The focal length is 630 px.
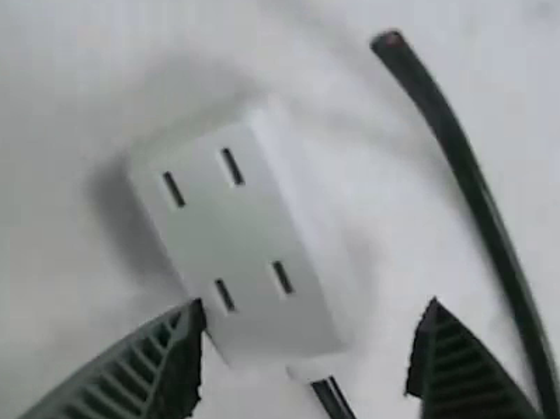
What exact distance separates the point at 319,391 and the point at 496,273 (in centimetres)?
4.5

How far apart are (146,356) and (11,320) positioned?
0.040m

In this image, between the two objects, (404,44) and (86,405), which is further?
(404,44)

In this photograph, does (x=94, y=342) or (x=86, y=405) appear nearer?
(x=86, y=405)

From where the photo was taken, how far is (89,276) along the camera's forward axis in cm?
12.9

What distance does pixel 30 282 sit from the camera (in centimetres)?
12.9

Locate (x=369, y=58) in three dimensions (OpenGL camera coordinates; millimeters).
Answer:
(17, 29, -122)

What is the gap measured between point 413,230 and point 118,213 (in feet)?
0.195

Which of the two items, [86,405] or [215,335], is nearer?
[86,405]

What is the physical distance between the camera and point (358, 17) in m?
0.118

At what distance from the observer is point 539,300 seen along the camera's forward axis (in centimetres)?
13.5

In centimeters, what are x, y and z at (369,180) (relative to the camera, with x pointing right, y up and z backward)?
(1.8, 0.6, -12.6)

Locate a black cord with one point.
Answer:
(475, 191)

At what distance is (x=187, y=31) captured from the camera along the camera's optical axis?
117mm

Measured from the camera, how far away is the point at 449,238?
0.131 metres

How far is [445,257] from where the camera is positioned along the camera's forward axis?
132 mm

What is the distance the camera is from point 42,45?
0.116 metres

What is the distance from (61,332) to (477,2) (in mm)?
105
